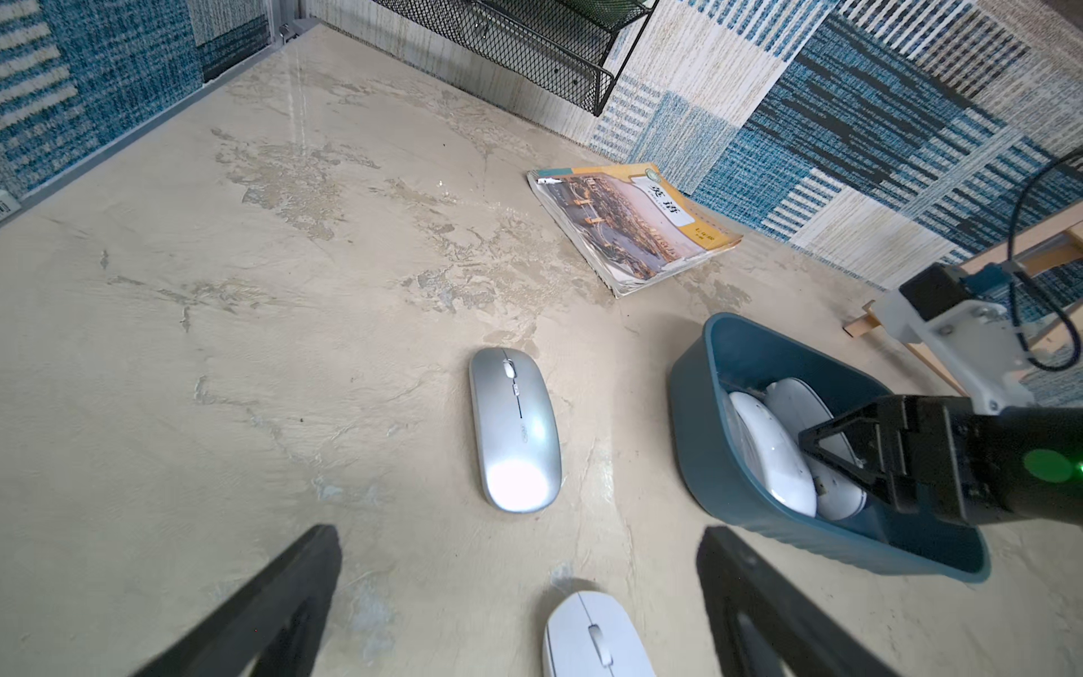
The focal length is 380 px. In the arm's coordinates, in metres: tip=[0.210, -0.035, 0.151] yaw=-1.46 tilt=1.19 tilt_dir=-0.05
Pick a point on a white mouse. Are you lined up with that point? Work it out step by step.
White mouse: pixel (592, 645)
Where the gripper would land if lowered straight down: (423, 605)
Error right in the picture ≈ 0.083 m
Error up in the picture ≈ -0.015 m
Picture right, in the arm's axes = (cos(yaw), sin(yaw)) = (cos(-1.46), sin(-1.46)) = (0.111, -0.994)
Picture up, in the arm's axes = (-sin(yaw), cos(yaw)) = (0.994, 0.111)
Move = error right * picture right + error up * picture up = 0.083 * (0.111, -0.994) + (-0.015) * (0.994, 0.111) = (-0.006, -0.084) m
New position = tip + move = (0.210, -0.035) + (-0.006, -0.084) = (0.204, -0.119) m
Length of the move = sqrt((-0.006)^2 + (-0.084)^2) = 0.084 m
Lined up (within 0.02 m)? 0.084 >= 0.02, so no
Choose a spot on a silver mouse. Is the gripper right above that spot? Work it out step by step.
Silver mouse: pixel (513, 407)
Where the gripper would land if lowered straight down: (423, 605)
Error right in the picture ≈ 0.037 m
Error up in the picture ≈ 0.099 m
Picture right, in the arm's axes = (cos(yaw), sin(yaw)) = (cos(-1.46), sin(-1.46)) = (0.111, -0.994)
Picture up, in the arm's axes = (-sin(yaw), cos(yaw)) = (0.994, 0.111)
Move = error right * picture right + error up * picture up = 0.037 * (0.111, -0.994) + 0.099 * (0.994, 0.111) = (0.103, -0.026) m
New position = tip + move = (0.210, -0.035) + (0.103, -0.026) = (0.313, -0.061) m
Length of the move = sqrt(0.103^2 + (-0.026)^2) = 0.106 m
Lined up (within 0.02 m)? 0.106 >= 0.02, so no
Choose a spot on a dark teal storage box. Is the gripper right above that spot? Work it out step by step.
Dark teal storage box: pixel (742, 356)
Where the gripper would land if lowered straight down: (423, 605)
Error right in the picture ≈ 0.254 m
Error up in the picture ≈ 0.182 m
Picture right, in the arm's axes = (cos(yaw), sin(yaw)) = (cos(-1.46), sin(-1.46)) = (0.111, -0.994)
Picture up, in the arm's axes = (-sin(yaw), cos(yaw)) = (0.994, 0.111)
Move = error right * picture right + error up * picture up = 0.254 * (0.111, -0.994) + 0.182 * (0.994, 0.111) = (0.209, -0.232) m
New position = tip + move = (0.210, -0.035) + (0.209, -0.232) = (0.419, -0.267) m
Length of the move = sqrt(0.209^2 + (-0.232)^2) = 0.312 m
Lined up (within 0.02 m)? 0.312 >= 0.02, so no
